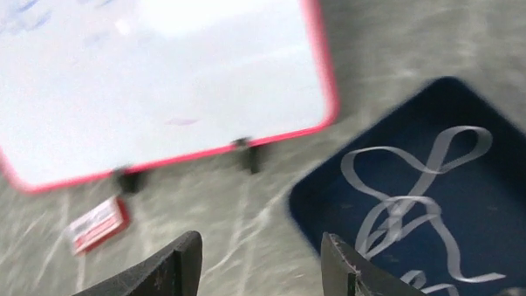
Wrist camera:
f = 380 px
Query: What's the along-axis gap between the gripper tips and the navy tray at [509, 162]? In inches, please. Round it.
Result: The navy tray at [509, 162]: 6 in.
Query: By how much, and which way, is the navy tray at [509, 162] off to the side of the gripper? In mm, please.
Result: Around 204 mm right.
